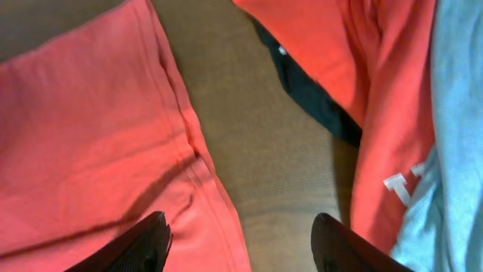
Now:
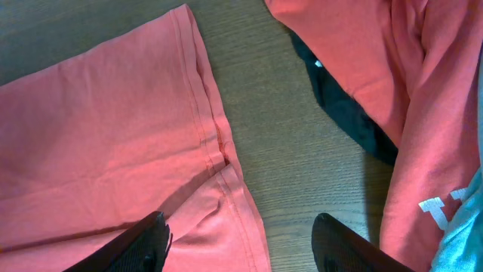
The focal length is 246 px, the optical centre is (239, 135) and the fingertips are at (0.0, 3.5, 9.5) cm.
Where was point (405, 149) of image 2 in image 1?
[368, 130]
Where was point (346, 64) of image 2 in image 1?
[308, 49]
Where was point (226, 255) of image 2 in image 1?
[202, 249]
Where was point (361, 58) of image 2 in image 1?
[322, 42]
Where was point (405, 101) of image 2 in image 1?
[366, 83]
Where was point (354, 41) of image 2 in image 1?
[315, 26]
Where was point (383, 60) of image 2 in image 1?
[344, 43]
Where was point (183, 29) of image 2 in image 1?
[142, 21]
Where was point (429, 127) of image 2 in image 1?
[389, 107]
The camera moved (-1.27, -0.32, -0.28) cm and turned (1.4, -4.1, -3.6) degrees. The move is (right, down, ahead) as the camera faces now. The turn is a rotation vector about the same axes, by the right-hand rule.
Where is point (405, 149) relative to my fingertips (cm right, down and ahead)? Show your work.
Same point in image 1: (368, 130)
Lens distortion: small
With the camera's turn undone = (368, 130) rotated by (-1.4, 4.1, 3.6) degrees = (391, 145)
Disparity in x = 391 - 405 = -14 px
Pixels from centre = 391 - 239 = 152 px
Depth = (focal length * move right - pixels from centre * move ahead) / disparity = (246 * (-1.27) - 152 * (-0.28)) / (-14) = (-312.42 - (-42.56)) / (-14) = -269.86 / (-14) = 19.3 cm
Right of the camera = (x - centre x) * depth / focal length = (405 - 239) * 19.3 / 246 = 13.0 cm
Down from the camera = (y - centre y) * depth / focal length = (149 - 135) * 19.3 / 246 = 1.1 cm
Offset = (right, down, depth) - fingertips = (13.0, 1.1, 19.3) - (0.0, 3.5, 9.5) = (13.0, -2.4, 9.8) cm
Would closing now pinch that exact spot? no
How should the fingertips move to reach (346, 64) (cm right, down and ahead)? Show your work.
Same point in image 1: (308, 49)
Lens distortion: small
With the camera's turn undone = (308, 49) rotated by (-1.4, 4.1, 3.6) degrees = (332, 59)
Disparity in x = 332 - 346 = -14 px
Pixels from centre = 332 - 239 = 93 px
Depth = (focal length * move right - pixels from centre * move ahead) / disparity = (246 * (-1.27) - 93 * (-0.28)) / (-14) = (-312.42 - (-26.04)) / (-14) = -286.38 / (-14) = 20.5 cm
Right of the camera = (x - centre x) * depth / focal length = (346 - 239) * 20.5 / 246 = 8.9 cm
Down from the camera = (y - centre y) * depth / focal length = (64 - 135) * 20.5 / 246 = -5.9 cm
Offset = (right, down, depth) - fingertips = (8.9, -5.9, 20.5) - (0.0, 3.5, 9.5) = (8.9, -9.4, 11.0) cm
Would closing now pinch that exact spot? no
